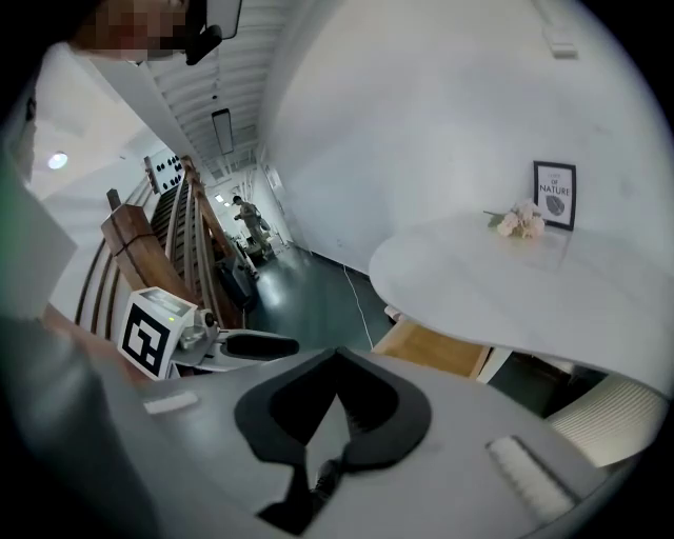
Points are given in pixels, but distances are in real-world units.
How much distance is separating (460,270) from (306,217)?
90.55 inches

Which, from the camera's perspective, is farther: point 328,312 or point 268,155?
point 268,155

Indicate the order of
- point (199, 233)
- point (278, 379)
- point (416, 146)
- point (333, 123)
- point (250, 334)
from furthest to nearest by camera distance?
1. point (199, 233)
2. point (333, 123)
3. point (416, 146)
4. point (250, 334)
5. point (278, 379)

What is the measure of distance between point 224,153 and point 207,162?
27.50 inches

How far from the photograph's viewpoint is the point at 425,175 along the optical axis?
649 mm

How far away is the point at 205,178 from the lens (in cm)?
304.2

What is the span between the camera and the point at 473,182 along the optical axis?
48.5 centimetres

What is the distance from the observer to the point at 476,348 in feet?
1.035

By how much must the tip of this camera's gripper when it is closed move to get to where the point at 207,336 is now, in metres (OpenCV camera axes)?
(-0.141, 0.026, 0.039)

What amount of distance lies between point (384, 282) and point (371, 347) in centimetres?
88.3

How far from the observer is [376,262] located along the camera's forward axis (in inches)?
17.53

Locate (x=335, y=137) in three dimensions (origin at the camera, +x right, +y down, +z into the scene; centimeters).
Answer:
(-0.6, -96.9, 98.4)

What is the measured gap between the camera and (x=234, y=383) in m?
0.054

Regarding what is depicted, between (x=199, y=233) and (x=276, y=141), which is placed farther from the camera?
(x=276, y=141)

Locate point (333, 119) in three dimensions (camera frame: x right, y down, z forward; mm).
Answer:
(-21, -1060, 890)

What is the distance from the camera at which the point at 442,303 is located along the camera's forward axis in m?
0.246

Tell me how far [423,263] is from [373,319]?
99.6cm

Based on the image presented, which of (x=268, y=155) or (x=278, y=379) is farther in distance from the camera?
(x=268, y=155)

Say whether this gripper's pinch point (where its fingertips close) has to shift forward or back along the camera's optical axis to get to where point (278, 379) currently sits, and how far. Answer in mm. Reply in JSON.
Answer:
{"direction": "back", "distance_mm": 45}

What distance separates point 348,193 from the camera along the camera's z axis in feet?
4.064

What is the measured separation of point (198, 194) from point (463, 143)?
2.967 meters

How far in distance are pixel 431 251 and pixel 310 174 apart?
1.637 metres

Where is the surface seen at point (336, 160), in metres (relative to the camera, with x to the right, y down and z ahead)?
(0.002, -0.858, 1.127)

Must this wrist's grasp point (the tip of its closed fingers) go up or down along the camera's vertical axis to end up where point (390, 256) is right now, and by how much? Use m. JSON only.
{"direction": "up", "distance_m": 0.087}

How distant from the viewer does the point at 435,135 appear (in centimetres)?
49.9

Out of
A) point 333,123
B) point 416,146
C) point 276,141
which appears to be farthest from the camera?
point 276,141

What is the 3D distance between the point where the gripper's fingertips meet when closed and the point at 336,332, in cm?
127.2
